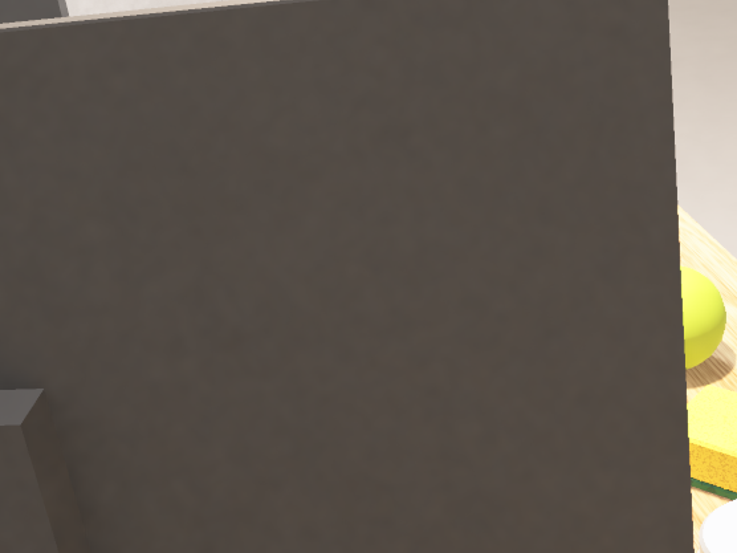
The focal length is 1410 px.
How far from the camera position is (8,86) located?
1.598 feet

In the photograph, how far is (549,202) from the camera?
47.6cm

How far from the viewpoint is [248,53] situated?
18.40 inches

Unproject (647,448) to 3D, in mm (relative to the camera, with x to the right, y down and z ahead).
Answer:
(101, 62, 516)

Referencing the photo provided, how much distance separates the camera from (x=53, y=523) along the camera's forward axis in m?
0.549

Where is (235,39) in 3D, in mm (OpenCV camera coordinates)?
(-44, -78, 465)

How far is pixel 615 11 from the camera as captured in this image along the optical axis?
441mm

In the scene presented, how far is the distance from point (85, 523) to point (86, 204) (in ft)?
0.484

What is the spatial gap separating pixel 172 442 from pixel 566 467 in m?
0.151

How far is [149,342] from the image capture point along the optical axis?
0.529 meters

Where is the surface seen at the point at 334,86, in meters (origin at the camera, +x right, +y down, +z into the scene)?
(-0.011, -0.063, 0.468)

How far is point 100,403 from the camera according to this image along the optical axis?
54.7cm

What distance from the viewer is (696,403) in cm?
90.6

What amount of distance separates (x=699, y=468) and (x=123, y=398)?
0.454m

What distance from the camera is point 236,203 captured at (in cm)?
49.5
